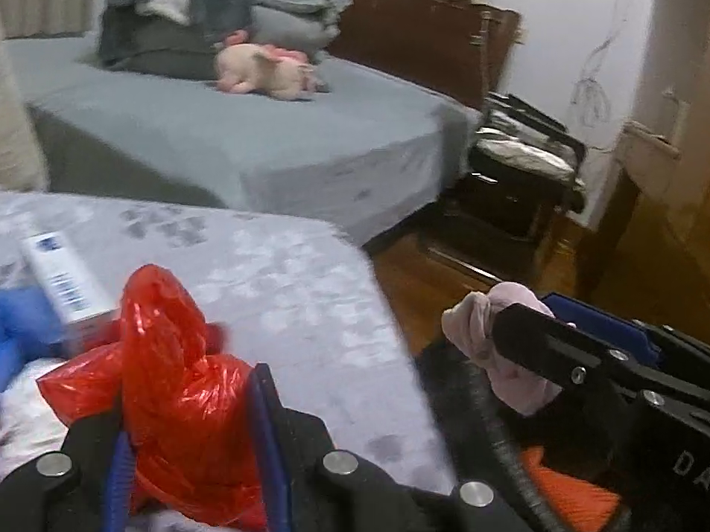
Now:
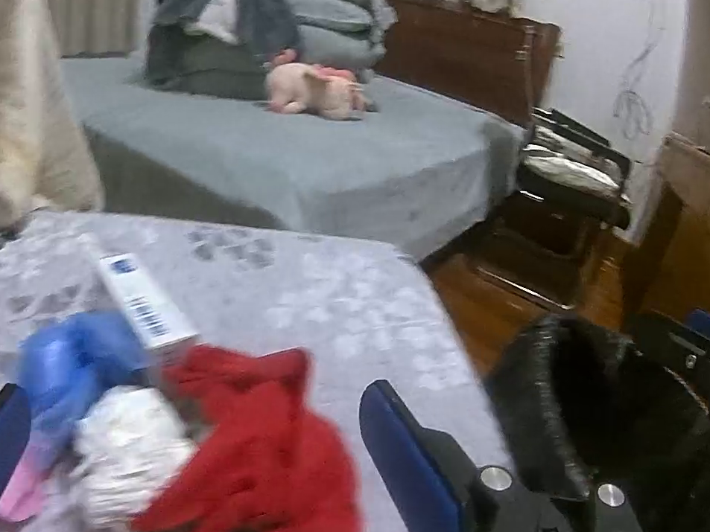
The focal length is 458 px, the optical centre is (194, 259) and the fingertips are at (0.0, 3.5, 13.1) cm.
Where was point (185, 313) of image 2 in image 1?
[107, 289]
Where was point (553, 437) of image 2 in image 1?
[481, 415]
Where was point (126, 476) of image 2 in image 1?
[38, 444]
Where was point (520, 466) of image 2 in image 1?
[449, 442]
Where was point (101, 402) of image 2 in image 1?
[22, 375]
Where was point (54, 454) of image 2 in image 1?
out of view
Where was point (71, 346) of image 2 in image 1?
out of view
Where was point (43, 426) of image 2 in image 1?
out of view
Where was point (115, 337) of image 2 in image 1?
[35, 312]
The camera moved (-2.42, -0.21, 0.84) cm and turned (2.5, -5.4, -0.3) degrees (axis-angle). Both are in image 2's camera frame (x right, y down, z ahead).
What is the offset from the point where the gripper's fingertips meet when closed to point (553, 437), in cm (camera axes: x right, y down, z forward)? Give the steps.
Same point in image 1: (481, 415)
Lens distortion: too large to triangulate
Estimated depth ≈ 21.5 cm
Right of the camera ≈ 23.7 cm
Down from the camera ≈ 11.8 cm
From the fingertips = (right, down, depth) - fingertips = (23.7, 11.8, 21.5) - (0.0, 3.5, 13.1) = (23.7, 8.3, 8.4) cm
Between the fingers? no
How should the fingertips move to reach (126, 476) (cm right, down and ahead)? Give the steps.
Same point in image 1: (38, 444)
Lens distortion: too large to triangulate
Estimated depth ≈ 18.6 cm
Right of the camera ≈ -3.0 cm
Down from the camera ≈ 9.7 cm
From the fingertips = (right, down, depth) - fingertips = (-3.0, 9.7, 18.6) - (0.0, 3.5, 13.1) = (-3.0, 6.2, 5.5) cm
Between the fingers? no
